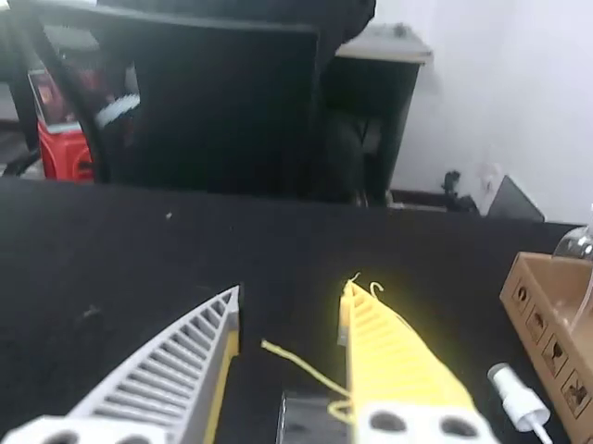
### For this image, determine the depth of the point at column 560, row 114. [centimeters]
111.2

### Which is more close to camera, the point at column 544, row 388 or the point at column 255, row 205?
point at column 544, row 388

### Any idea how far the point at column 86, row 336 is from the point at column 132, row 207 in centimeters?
18.3

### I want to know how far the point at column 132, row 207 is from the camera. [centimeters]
47.5

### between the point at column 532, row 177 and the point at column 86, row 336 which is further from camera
point at column 532, row 177

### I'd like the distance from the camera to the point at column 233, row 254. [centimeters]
41.8

